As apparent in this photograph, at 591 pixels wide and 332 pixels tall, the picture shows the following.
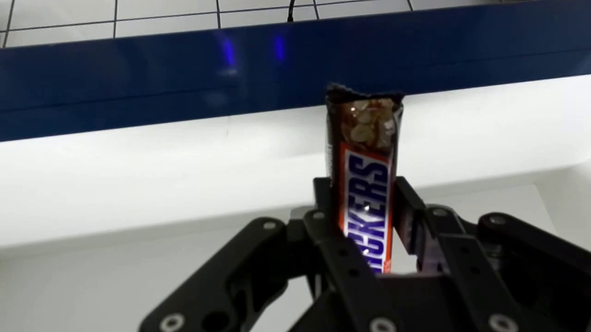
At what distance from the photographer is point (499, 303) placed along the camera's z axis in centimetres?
7.5

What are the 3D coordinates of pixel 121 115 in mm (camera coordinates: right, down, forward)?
(-110, -32, 212)

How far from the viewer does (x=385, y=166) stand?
14.7 centimetres

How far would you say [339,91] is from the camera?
0.146 meters

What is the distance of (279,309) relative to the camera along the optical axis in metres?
0.480

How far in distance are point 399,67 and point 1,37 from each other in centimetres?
76.7

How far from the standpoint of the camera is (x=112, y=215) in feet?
1.200

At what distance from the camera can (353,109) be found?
0.141 metres

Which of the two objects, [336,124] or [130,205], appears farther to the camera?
[130,205]

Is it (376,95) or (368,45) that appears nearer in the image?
(376,95)

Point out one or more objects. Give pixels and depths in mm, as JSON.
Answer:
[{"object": "packet", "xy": [367, 134], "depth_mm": 143}]

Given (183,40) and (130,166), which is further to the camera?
(130,166)

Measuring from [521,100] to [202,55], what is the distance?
241 millimetres

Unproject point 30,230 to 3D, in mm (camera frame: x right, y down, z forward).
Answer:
(-293, 71, 371)

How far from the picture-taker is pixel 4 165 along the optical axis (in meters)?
0.228

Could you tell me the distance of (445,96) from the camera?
0.778 feet

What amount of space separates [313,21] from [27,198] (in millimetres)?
278

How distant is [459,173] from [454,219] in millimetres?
331
